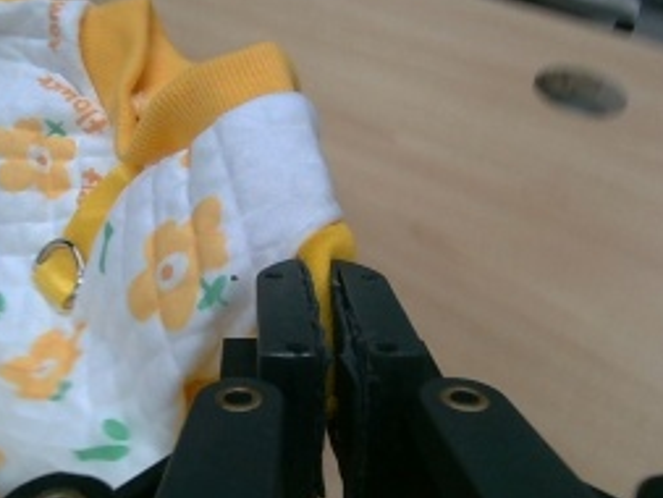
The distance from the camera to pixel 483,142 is 291 mm.
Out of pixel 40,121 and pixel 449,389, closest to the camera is pixel 449,389.
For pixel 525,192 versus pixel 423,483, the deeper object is pixel 525,192.
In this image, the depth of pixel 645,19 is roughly 1719 mm.
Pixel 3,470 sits 117 mm from the camera.
